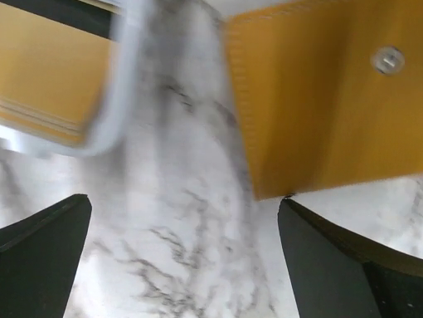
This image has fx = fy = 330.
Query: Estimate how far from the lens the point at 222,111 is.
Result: 5.7 inches.
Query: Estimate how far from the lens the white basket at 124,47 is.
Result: 3.7 inches.
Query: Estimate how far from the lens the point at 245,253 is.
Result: 7.0 inches.
